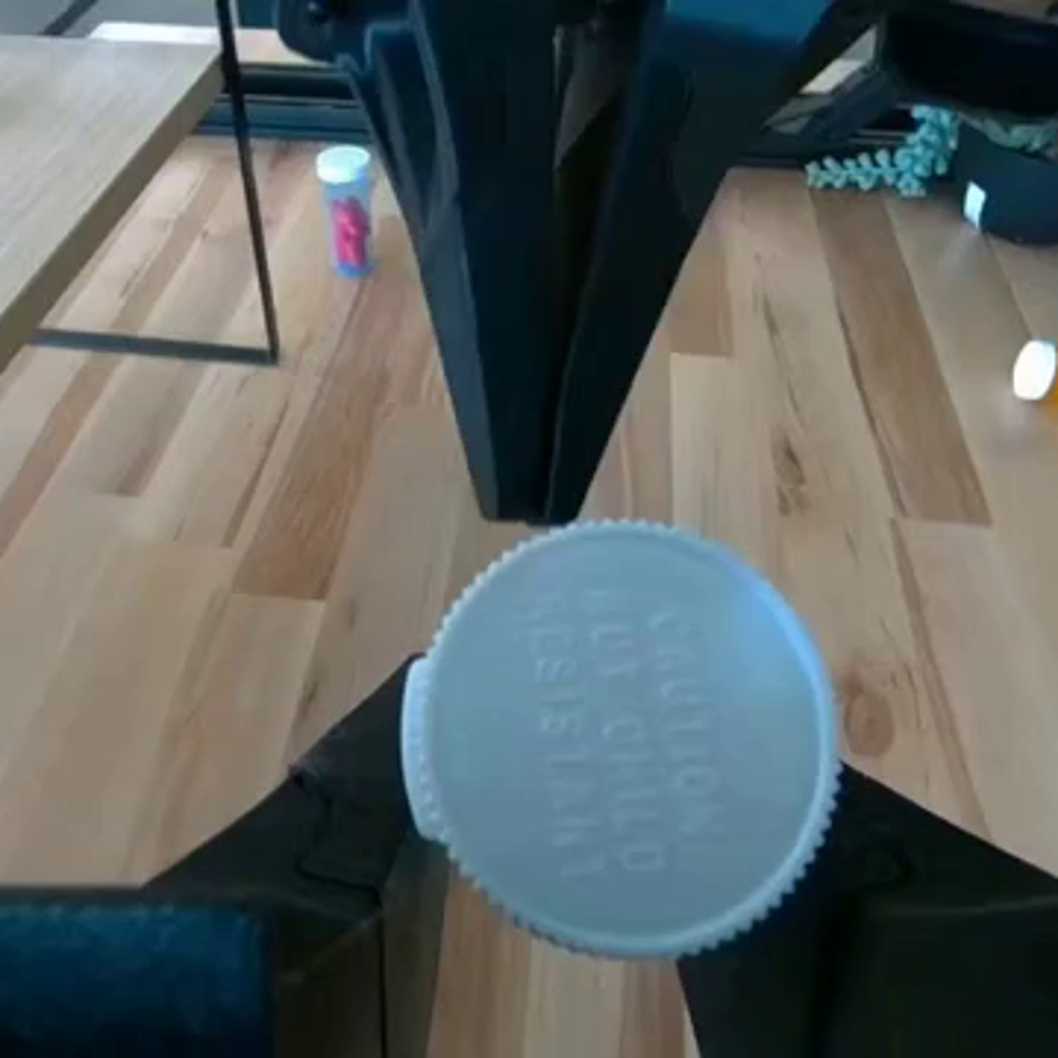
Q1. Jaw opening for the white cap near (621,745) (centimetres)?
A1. about 2.7 cm

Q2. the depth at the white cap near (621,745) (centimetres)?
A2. about 6.1 cm

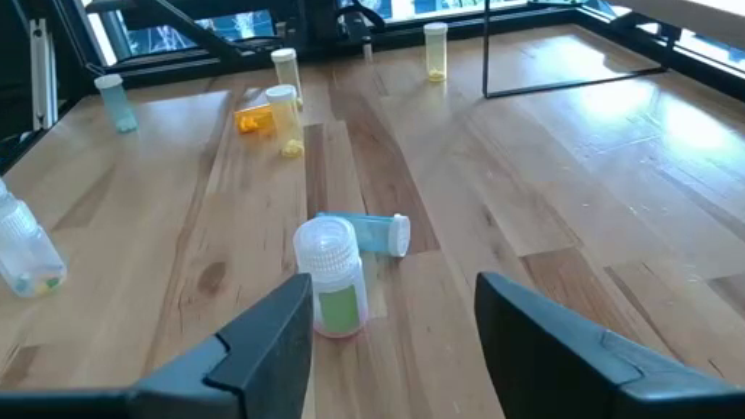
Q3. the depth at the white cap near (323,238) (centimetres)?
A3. about 23.2 cm

